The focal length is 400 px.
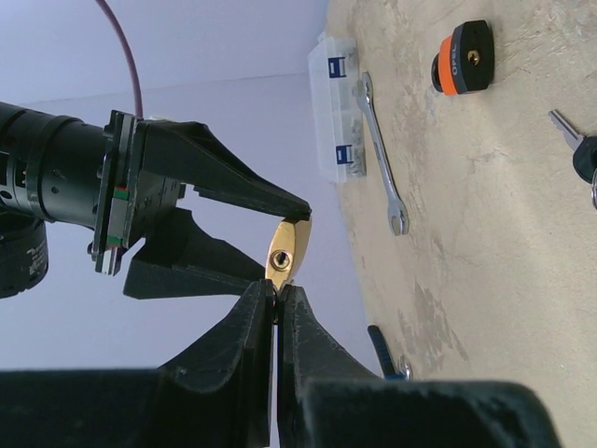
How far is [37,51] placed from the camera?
0.723m

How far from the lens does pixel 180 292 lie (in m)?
0.200

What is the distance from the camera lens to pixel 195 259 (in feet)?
0.683

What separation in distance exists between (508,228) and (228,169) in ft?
0.690

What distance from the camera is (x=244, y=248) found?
2.470 feet

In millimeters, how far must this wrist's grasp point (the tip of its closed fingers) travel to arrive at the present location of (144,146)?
94

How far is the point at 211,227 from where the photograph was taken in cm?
76.4

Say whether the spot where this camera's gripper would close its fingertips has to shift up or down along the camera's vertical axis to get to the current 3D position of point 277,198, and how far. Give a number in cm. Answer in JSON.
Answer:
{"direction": "up", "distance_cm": 3.8}

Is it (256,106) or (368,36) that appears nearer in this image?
(368,36)

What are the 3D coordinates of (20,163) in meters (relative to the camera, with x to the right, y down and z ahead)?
(-0.140, -0.030, 0.201)

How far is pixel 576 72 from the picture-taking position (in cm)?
21.1

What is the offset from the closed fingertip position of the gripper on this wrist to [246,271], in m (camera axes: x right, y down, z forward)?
(-0.020, -0.001, 0.060)

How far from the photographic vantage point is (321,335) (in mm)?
93

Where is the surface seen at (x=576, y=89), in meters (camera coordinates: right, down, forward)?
(0.149, -0.072, 0.213)

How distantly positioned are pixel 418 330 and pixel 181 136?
1.291 ft

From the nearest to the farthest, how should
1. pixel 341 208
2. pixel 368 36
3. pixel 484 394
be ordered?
pixel 484 394
pixel 368 36
pixel 341 208

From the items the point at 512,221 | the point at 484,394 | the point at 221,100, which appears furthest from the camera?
the point at 221,100

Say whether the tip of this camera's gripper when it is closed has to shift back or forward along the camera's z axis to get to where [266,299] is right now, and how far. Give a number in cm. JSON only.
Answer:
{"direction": "back", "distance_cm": 2.6}

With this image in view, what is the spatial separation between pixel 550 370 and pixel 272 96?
2.476 ft

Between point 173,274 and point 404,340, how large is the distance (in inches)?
16.26

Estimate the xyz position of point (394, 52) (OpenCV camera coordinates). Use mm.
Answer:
(104, -187, 436)

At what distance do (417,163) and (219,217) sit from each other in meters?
0.451

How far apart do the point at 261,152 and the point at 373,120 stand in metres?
0.354

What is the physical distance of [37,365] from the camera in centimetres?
66.8

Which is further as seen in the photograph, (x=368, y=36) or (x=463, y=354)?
(x=368, y=36)

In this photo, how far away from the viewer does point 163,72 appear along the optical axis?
2.692 ft

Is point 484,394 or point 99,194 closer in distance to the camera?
point 484,394
